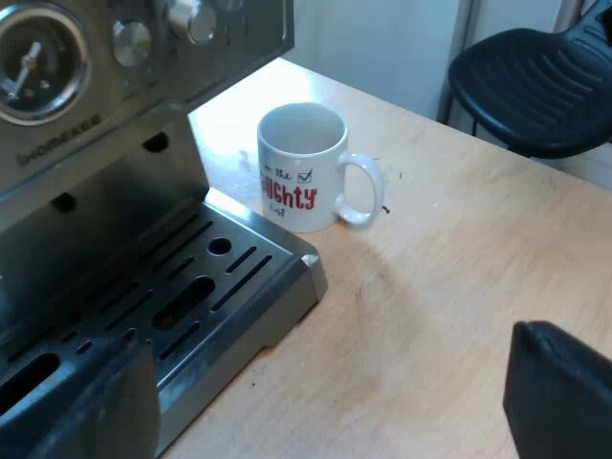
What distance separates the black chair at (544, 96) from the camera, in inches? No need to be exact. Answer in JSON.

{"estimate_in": 42}

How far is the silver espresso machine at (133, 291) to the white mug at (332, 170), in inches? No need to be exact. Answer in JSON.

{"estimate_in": 8}

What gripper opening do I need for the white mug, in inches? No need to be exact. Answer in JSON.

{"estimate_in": 4}

